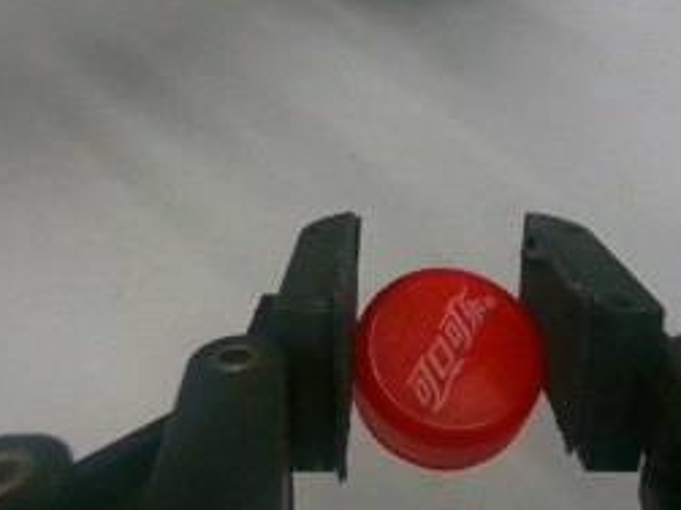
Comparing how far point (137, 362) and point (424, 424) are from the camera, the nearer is point (424, 424).
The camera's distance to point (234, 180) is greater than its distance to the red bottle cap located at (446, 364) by 0.107 metres.
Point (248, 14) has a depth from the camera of 0.217 metres.
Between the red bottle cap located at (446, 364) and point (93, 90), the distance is 0.183 metres.
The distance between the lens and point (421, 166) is 0.181 metres.
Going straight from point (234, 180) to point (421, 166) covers 0.059 metres.
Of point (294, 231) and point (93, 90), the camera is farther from point (93, 90).
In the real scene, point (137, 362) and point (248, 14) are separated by 0.129 metres, point to point.
